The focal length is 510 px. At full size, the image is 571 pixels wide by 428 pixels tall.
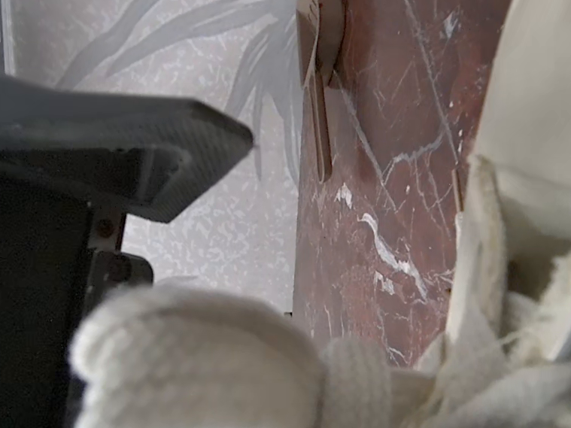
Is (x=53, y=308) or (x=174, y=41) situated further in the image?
(x=174, y=41)

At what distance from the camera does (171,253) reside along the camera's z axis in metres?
0.694

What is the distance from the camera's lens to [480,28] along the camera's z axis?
19.5 centimetres

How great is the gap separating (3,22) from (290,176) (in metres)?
0.360

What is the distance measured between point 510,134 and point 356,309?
289mm

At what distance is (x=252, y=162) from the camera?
0.675 meters

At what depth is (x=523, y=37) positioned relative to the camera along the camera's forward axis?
0.081 meters

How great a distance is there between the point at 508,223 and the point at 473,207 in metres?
0.012

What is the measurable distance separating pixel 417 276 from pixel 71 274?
164 millimetres

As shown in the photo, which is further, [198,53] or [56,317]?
[198,53]

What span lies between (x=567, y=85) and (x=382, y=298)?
0.247 m

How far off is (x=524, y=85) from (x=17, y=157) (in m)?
0.108

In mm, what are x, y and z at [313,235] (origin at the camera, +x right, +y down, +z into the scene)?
(31, 23, 534)

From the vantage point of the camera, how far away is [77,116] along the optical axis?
9.8 cm

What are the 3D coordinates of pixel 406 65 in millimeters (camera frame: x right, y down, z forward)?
(65, -73, 271)

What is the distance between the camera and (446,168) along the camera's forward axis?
221 millimetres

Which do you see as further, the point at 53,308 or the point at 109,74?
the point at 109,74

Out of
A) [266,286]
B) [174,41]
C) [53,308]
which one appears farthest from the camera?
[266,286]

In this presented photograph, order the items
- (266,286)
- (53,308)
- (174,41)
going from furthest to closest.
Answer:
(266,286)
(174,41)
(53,308)

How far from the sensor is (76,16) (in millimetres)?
610

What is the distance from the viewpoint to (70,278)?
5.77 inches

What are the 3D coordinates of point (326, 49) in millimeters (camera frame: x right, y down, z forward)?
(35, -123, 413)

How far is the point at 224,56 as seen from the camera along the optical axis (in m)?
0.637
